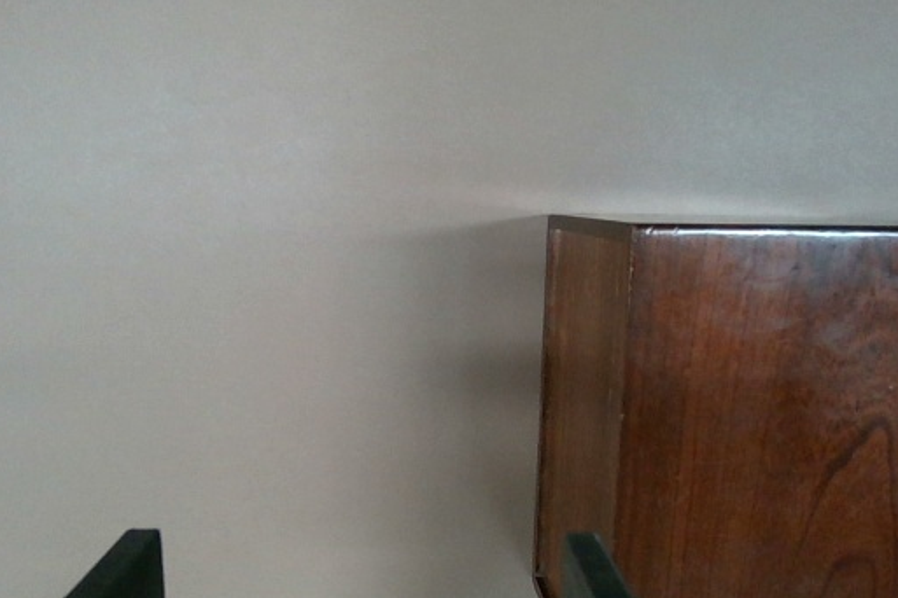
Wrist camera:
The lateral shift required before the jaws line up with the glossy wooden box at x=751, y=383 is 8.5 inches right.
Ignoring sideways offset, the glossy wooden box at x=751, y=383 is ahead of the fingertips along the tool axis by 9.3 inches.
